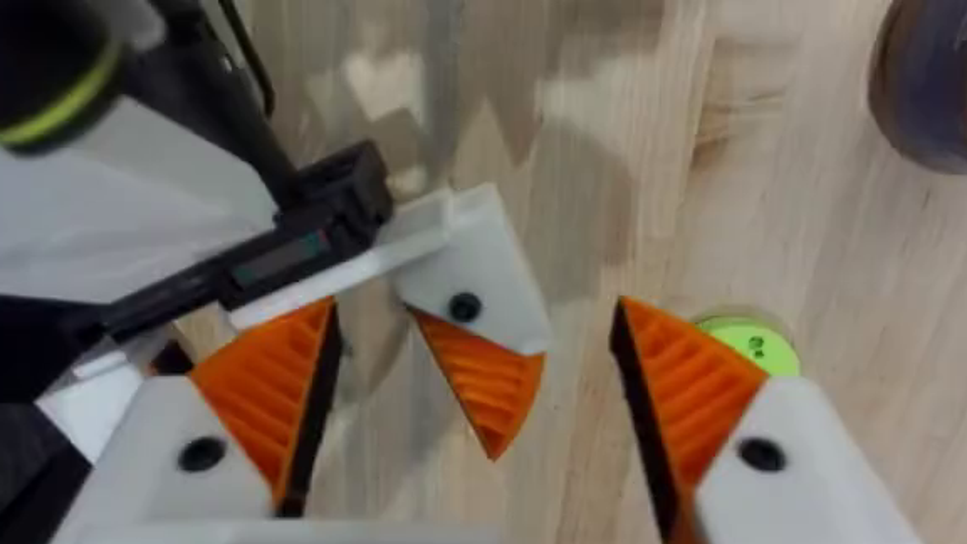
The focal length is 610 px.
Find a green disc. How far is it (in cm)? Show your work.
Pixel: (756, 341)
Endpoints: (718, 316), (799, 369)
Span in pixels = sqrt((799 - 718)**2 + (369 - 316)**2) = 97 px
Actual span ~ 6.3 cm
Depth = focal length * actual span / span in pixels = 610 * 6.3 / 97 = 39.6 cm
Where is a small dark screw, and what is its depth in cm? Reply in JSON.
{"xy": [764, 447], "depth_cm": 11.3}
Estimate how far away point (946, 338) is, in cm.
40.6
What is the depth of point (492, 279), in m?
0.19
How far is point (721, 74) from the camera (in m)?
0.34
